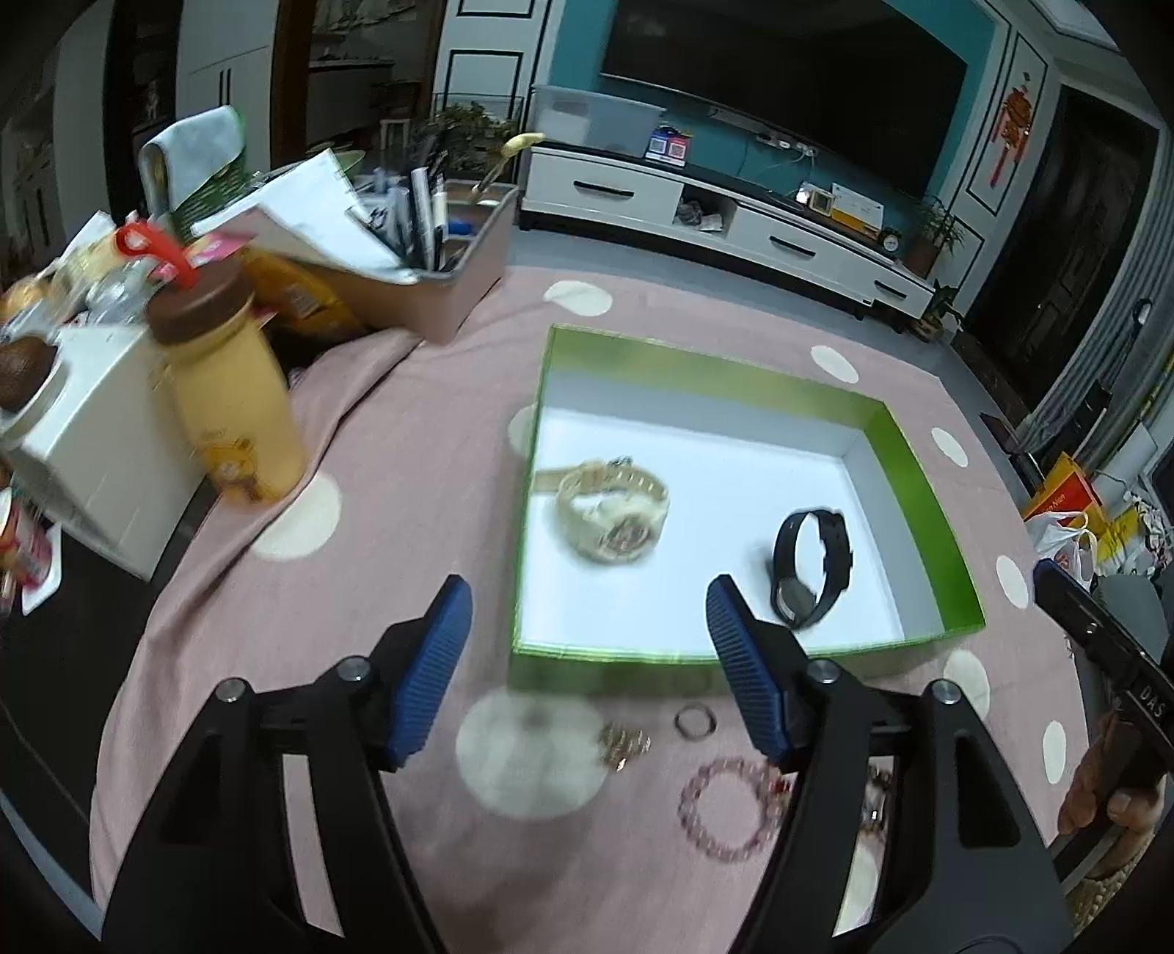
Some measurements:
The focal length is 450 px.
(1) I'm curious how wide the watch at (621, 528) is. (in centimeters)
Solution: 6.1 centimetres
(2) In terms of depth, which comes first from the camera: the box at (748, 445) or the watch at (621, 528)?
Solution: the watch
